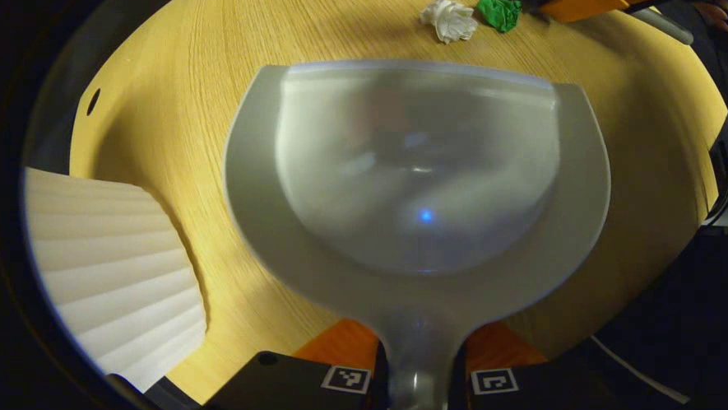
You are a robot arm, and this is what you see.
How distant is the green paper wad @ (500,12) from the grey dustpan @ (418,166) in centimetres? Round it. Return JSON. -> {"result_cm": 14}
Any idea how far the crumpled white paper ball @ (449,20) is from the spot at (288,45) in centimetres? Round it. Return JSON. -> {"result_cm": 11}
Let me know the depth of the green paper wad @ (500,12). Report lengths in centimetres. Round it. Return JSON. -> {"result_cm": 12}
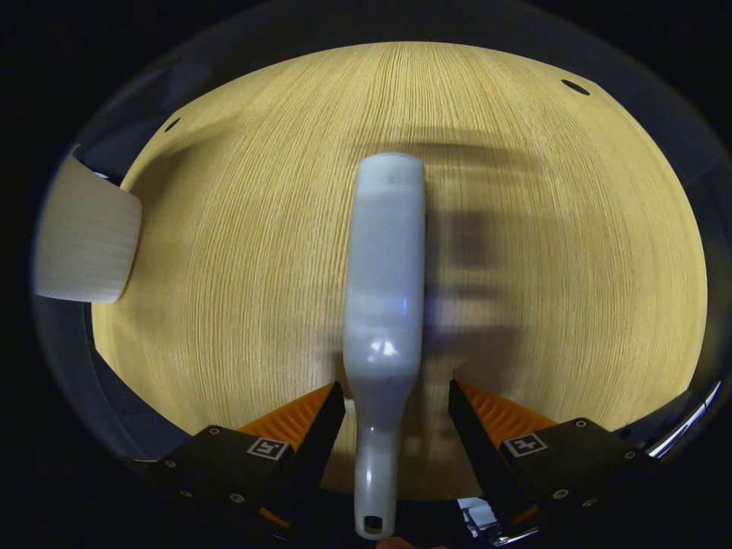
How distant is the spot at (339,374) from the spot at (467,409) in centimetres? Round it. Return JSON. -> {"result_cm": 9}
Any idea how far the spot at (290,350) is from the spot at (457,290) in centimetres? Round it. Return JSON. -> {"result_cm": 12}
Let me know the depth of the spot at (467,409). Report lengths in centimetres. Round it. Return JSON. -> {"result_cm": 9}
